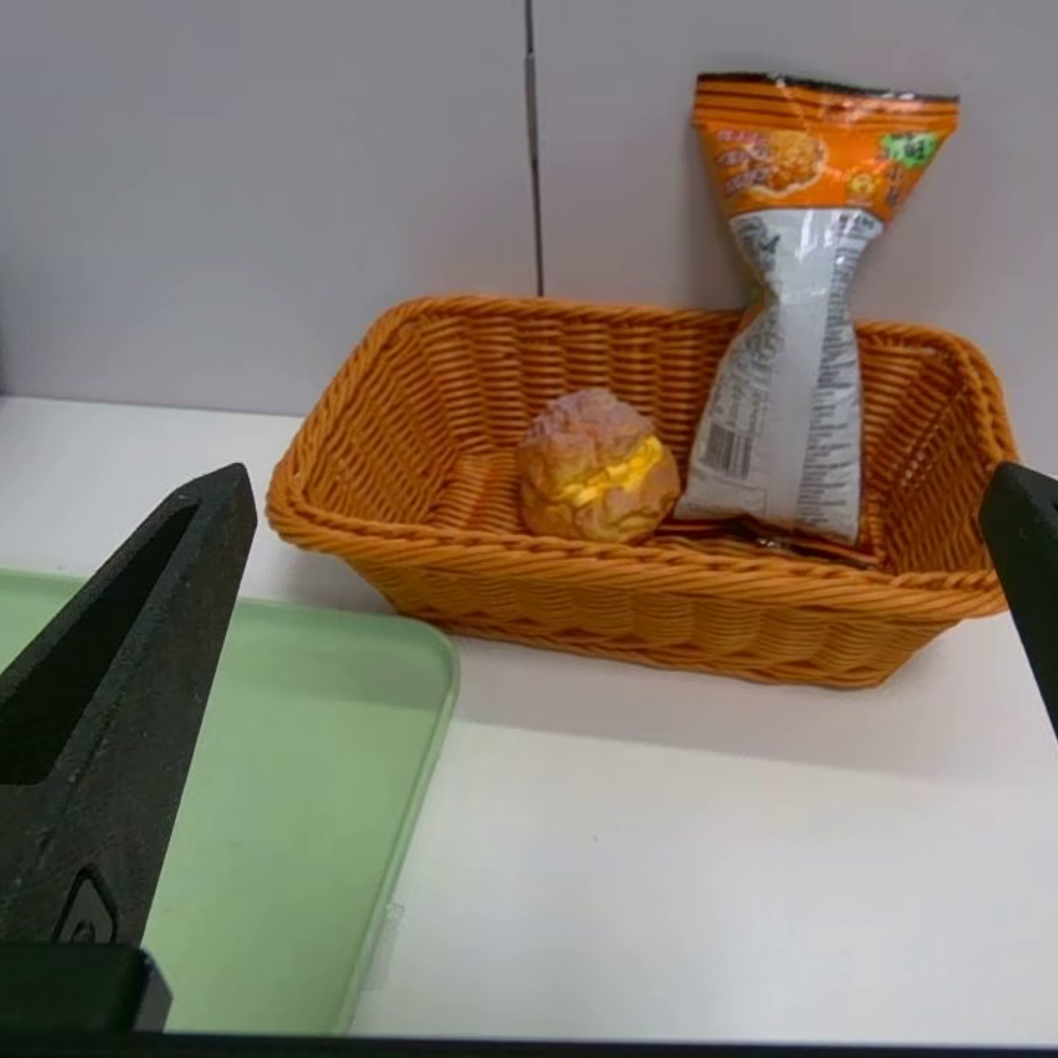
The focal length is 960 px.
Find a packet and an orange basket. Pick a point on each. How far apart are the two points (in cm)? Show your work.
Packet: at (822, 149), depth ≈ 39.0 cm
Orange basket: at (723, 604), depth ≈ 35.6 cm
Gap in the image plane ≈ 19.1 cm
Depth gap = 39.0 − 35.6 = 3.4 cm
Distance = √(gap in the image plane² + depth gap²) = √(19.1² + 3.4²) = 19.4 cm
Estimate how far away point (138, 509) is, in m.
0.523
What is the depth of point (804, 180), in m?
0.388
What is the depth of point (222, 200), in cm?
49.6
